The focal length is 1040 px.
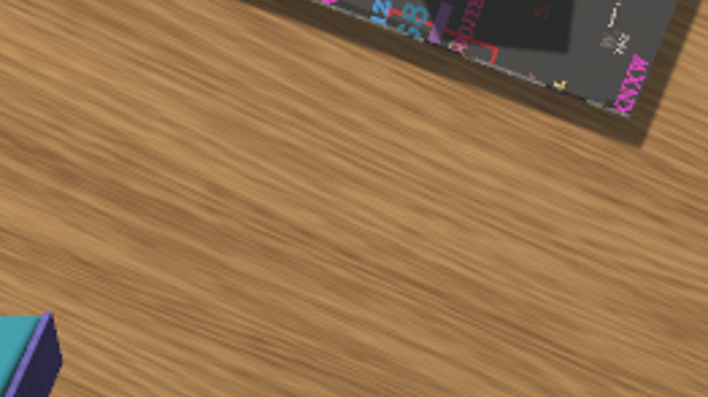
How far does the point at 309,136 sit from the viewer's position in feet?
1.08

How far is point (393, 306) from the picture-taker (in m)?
0.34

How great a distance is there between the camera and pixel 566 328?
0.33 metres

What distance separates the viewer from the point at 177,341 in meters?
0.34

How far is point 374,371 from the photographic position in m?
0.34

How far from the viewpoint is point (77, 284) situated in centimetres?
34.4

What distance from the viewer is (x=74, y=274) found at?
1.128 ft

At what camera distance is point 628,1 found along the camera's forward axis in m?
0.30
